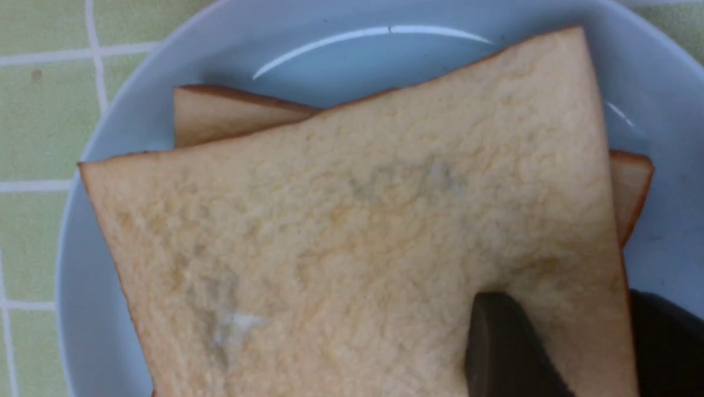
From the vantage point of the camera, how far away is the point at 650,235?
0.408 feet

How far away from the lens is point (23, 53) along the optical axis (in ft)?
0.52

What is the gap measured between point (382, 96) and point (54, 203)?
4.30 inches

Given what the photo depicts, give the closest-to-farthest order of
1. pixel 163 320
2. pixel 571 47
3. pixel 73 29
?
1. pixel 571 47
2. pixel 163 320
3. pixel 73 29

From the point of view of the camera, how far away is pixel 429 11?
0.12m

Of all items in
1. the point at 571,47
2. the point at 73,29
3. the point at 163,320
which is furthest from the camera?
the point at 73,29

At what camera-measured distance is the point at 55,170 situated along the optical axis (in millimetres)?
159

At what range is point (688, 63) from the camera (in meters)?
0.11

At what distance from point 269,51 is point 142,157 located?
0.131 feet

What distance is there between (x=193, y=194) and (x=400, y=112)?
0.162 ft

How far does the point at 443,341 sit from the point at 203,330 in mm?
54

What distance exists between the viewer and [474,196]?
0.11 m

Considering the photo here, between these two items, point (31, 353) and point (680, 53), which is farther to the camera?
point (31, 353)

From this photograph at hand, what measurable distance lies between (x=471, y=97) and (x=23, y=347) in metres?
0.15

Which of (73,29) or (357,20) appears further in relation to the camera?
(73,29)

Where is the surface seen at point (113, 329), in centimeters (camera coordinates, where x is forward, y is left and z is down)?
(15.3, 6.8, 3.7)

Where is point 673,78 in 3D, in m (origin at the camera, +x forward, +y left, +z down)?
(0.111, -0.067, -0.025)

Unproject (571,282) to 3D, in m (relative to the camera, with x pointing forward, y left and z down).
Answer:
(0.105, -0.044, 0.017)

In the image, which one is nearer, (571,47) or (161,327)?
(571,47)

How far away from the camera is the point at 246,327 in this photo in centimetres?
11.9

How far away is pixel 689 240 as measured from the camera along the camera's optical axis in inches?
4.78

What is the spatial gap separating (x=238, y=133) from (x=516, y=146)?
6.3cm

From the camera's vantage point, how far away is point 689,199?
0.12 meters
